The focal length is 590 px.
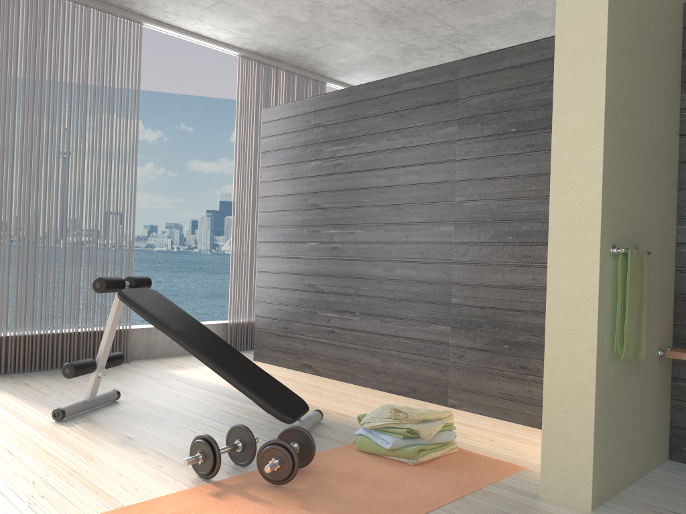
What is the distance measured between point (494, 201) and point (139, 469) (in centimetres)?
233

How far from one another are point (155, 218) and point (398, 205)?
3073 cm

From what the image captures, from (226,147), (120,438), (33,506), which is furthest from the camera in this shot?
(226,147)

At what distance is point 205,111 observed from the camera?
1314 inches

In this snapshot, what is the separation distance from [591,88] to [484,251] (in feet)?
4.71

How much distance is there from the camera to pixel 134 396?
3.64 meters

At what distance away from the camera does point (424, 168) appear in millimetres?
3827

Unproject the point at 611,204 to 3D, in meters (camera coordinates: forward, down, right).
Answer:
(2.22, -0.20, 1.01)

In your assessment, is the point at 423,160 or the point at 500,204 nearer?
the point at 500,204

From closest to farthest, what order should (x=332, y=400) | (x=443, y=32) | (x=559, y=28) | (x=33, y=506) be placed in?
1. (x=33, y=506)
2. (x=559, y=28)
3. (x=332, y=400)
4. (x=443, y=32)

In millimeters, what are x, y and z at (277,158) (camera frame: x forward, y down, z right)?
(4903, -815, -545)

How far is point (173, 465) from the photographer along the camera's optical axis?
2474mm

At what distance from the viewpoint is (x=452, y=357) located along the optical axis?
363 cm

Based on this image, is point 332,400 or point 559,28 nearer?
point 559,28

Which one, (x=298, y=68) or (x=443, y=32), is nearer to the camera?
(x=443, y=32)

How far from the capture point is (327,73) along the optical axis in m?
6.03

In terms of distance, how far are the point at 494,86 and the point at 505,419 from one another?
1928mm

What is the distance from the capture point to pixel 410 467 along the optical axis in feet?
8.35

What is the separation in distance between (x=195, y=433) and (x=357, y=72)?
164 inches

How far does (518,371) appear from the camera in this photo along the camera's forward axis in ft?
10.9

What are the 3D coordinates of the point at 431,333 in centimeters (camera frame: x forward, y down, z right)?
(375, 48, 56)

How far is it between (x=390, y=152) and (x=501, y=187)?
2.93 feet

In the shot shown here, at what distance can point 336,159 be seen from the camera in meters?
4.40
